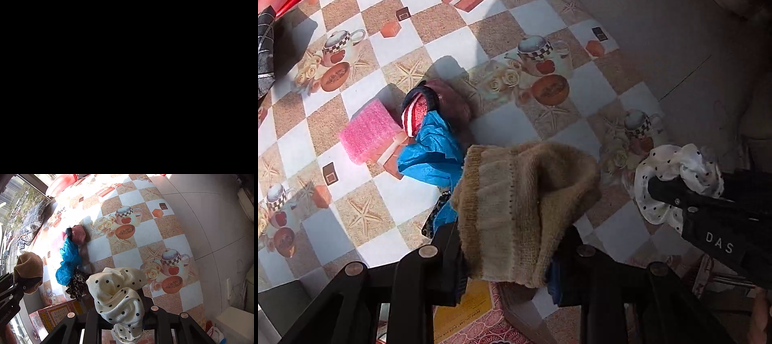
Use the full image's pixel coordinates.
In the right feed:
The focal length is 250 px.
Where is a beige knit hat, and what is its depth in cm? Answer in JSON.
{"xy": [523, 210], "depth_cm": 8.3}
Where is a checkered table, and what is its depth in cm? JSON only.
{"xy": [438, 18], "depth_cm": 31.8}
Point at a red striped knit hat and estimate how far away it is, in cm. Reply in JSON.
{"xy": [430, 107], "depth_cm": 24.1}
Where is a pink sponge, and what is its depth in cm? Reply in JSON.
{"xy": [369, 132], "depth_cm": 25.1}
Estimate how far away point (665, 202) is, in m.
0.160
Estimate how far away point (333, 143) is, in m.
0.263
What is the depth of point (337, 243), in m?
0.237
